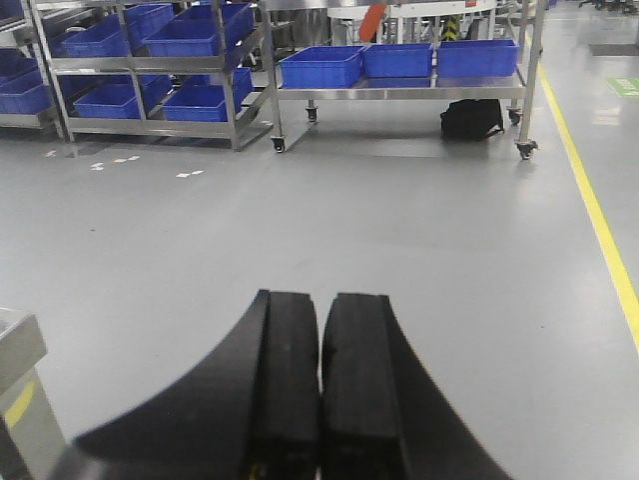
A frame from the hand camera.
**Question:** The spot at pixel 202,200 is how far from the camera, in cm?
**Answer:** Depth: 250.9 cm.

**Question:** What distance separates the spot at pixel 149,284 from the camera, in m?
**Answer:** I'd estimate 1.917 m.

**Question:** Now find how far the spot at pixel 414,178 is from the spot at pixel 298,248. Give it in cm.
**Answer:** Approximately 79.0 cm.

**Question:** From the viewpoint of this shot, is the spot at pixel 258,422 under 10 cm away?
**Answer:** Yes.

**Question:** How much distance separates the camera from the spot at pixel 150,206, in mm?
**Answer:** Its depth is about 2483 mm.

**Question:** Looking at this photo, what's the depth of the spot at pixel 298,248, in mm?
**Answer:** That's 2021 mm.

